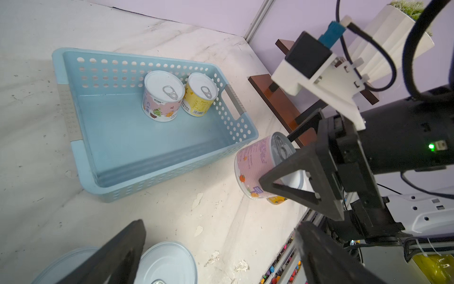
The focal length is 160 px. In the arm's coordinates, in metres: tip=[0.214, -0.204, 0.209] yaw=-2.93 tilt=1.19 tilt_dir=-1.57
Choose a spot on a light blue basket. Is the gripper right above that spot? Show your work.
Light blue basket: pixel (131, 151)
Where the gripper would land: (169, 252)
Gap right in the picture ≈ -0.083 m
Gap up in the picture ≈ 0.141 m
Picture right, in the arm's axes = (cos(yaw), sin(yaw)) = (cos(-2.93), sin(-2.93)) = (-0.978, -0.210)
Picture up, in the arm's axes = (-sin(yaw), cos(yaw)) = (0.210, -0.978)
Move = gap right × picture right + gap up × picture up = -0.083 × (-0.978, -0.210) + 0.141 × (0.210, -0.978) = (0.111, -0.120) m
Goal = tip + move = (0.214, -0.204) + (0.111, -0.120) = (0.325, -0.324) m
Distance to move = √(0.111² + (-0.120)²) = 0.163 m
Lined up (within 0.02 m)? 0.163 ≥ 0.02, so no
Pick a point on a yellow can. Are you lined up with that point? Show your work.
Yellow can: pixel (201, 94)
Where the gripper would land: (169, 252)
Gap right in the picture ≈ 0.010 m
Gap up in the picture ≈ 0.273 m
Picture right, in the arm's axes = (cos(yaw), sin(yaw)) = (cos(-2.93), sin(-2.93)) = (-0.978, -0.210)
Picture up, in the arm's axes = (-sin(yaw), cos(yaw)) = (0.210, -0.978)
Move = gap right × picture right + gap up × picture up = 0.010 × (-0.978, -0.210) + 0.273 × (0.210, -0.978) = (0.048, -0.269) m
Goal = tip + move = (0.214, -0.204) + (0.048, -0.269) = (0.262, -0.473) m
Distance to move = √(0.048² + (-0.269)²) = 0.273 m
Lined up (within 0.02 m)? 0.273 ≥ 0.02, so no
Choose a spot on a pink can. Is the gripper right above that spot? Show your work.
Pink can: pixel (164, 88)
Where the gripper would land: (169, 252)
Gap right in the picture ≈ -0.064 m
Gap up in the picture ≈ 0.247 m
Picture right, in the arm's axes = (cos(yaw), sin(yaw)) = (cos(-2.93), sin(-2.93)) = (-0.978, -0.210)
Picture up, in the arm's axes = (-sin(yaw), cos(yaw)) = (0.210, -0.978)
Move = gap right × picture right + gap up × picture up = -0.064 × (-0.978, -0.210) + 0.247 × (0.210, -0.978) = (0.114, -0.228) m
Goal = tip + move = (0.214, -0.204) + (0.114, -0.228) = (0.328, -0.432) m
Distance to move = √(0.114² + (-0.228)²) = 0.255 m
Lined up (within 0.02 m)? 0.255 ≥ 0.02, so no
